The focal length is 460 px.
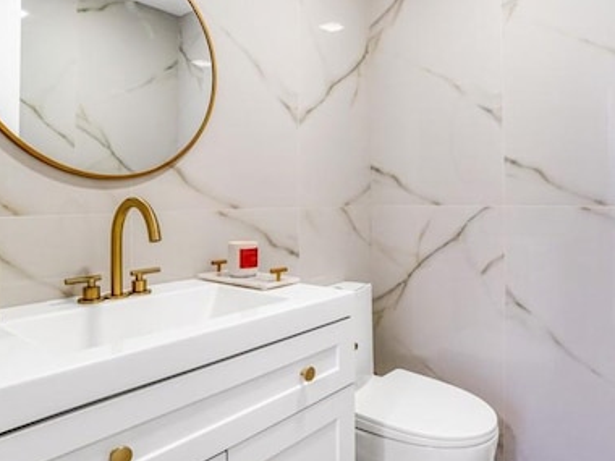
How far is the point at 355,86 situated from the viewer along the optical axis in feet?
6.36

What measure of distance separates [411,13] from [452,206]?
2.73 ft

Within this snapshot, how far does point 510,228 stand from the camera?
1610mm

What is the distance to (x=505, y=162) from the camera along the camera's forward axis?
1.60 m

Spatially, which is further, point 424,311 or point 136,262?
point 424,311

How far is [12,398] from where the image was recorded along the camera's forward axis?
0.67 metres

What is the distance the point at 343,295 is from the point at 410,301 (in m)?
0.89

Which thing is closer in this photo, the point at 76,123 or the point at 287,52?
the point at 76,123

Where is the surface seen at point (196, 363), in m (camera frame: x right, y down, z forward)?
(-0.18, 0.22, 0.85)

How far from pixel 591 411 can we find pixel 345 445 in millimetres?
929

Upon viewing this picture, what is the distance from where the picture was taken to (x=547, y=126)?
4.88ft

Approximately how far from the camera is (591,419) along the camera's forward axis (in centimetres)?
148

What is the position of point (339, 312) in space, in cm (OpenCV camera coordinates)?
(8, 19, 112)

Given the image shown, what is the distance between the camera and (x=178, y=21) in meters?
1.37

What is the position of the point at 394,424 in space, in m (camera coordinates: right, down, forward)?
(0.26, 0.55, 1.35)

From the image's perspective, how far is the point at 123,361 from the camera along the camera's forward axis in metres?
0.76

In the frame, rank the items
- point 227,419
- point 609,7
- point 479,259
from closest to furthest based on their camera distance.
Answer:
point 227,419 < point 609,7 < point 479,259

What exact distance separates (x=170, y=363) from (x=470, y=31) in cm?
155

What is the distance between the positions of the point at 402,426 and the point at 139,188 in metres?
0.99

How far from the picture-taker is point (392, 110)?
1.92 meters

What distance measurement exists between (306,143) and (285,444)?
1.07 meters

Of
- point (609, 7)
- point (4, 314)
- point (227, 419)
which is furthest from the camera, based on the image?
point (609, 7)

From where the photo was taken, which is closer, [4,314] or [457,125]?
[4,314]
